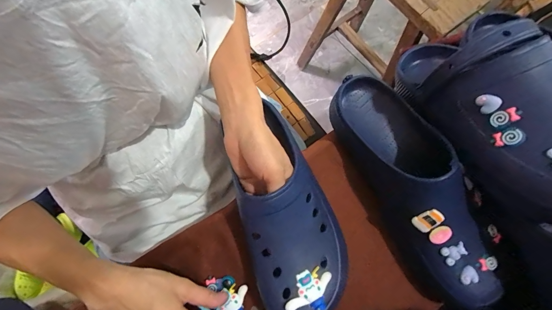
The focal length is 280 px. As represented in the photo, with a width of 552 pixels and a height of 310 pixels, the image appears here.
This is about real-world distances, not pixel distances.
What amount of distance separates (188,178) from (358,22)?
0.997 m

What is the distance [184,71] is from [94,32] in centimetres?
10.6

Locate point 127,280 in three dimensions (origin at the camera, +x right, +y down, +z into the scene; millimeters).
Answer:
(-149, 125, 280)

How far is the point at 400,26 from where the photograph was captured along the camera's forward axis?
118.4 centimetres

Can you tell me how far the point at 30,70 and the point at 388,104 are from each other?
0.380 m

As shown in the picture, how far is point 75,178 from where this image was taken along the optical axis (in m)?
0.395

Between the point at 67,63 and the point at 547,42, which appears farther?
the point at 547,42

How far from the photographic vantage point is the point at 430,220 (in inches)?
11.88

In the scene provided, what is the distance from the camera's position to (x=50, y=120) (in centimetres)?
22.4

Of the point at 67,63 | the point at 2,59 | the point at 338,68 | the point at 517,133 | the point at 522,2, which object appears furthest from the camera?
the point at 338,68

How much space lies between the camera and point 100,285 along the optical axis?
27.5 cm

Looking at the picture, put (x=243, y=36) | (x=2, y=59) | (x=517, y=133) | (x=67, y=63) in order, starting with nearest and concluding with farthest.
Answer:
(x=2, y=59) → (x=67, y=63) → (x=517, y=133) → (x=243, y=36)

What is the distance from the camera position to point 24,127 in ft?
0.704

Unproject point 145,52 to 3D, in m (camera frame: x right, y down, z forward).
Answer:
(-0.106, -0.083, 0.229)

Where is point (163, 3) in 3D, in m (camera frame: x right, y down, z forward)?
(-0.090, -0.121, 0.227)

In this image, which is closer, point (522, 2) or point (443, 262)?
point (443, 262)

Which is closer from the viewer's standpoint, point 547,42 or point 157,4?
point 157,4

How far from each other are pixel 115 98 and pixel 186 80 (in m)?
0.073

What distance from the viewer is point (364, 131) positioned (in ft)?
1.202

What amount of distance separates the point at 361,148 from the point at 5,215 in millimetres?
420

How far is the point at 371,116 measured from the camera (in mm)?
395

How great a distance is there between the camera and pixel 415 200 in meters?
0.329

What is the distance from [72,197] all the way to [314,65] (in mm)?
1026
